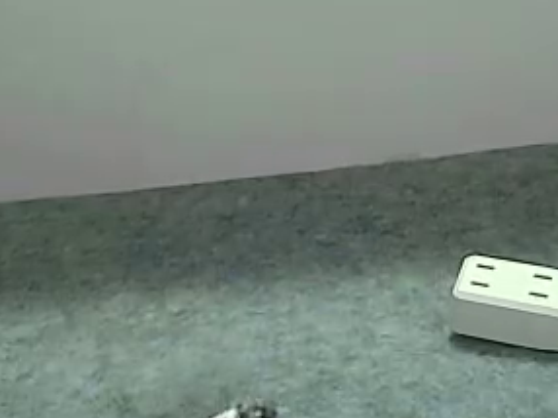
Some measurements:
The point at (71, 67) sits 17.8 inches from the camera.
In camera coordinates, the point at (123, 98) has a depth of 18.1 inches.
Depth comparison of the point at (141, 329) and the point at (537, 53): the farther is the point at (537, 53).
The distance from the camera to the point at (86, 290) is 15.9 inches.
The point at (194, 362) sits 13.7 inches from the camera.
From the viewpoint of this photo, the point at (41, 254) is 17.1 inches away.
